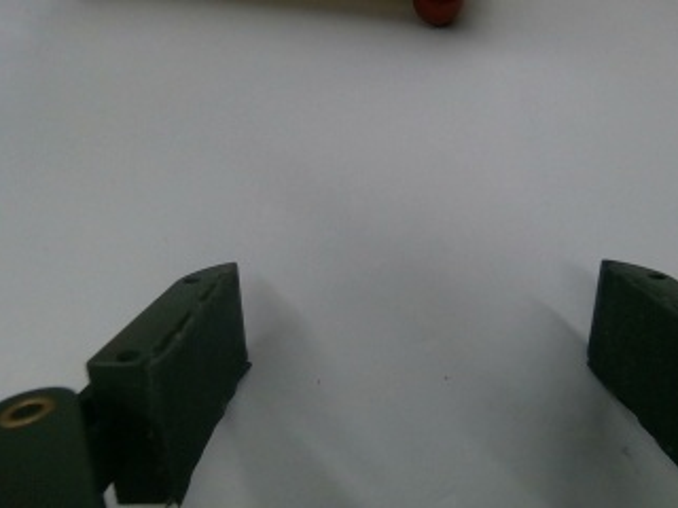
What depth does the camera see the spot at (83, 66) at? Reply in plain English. It's about 0.180 meters away.
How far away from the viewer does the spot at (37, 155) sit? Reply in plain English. Its depth is about 0.162 meters.
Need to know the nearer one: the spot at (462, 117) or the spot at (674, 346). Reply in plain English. It looks like the spot at (674, 346) is nearer.
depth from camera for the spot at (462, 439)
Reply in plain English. About 0.114 meters from the camera.
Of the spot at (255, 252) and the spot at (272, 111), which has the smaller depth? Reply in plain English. The spot at (255, 252) is closer to the camera.
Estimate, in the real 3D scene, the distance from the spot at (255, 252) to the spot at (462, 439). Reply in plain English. About 0.078 meters apart.
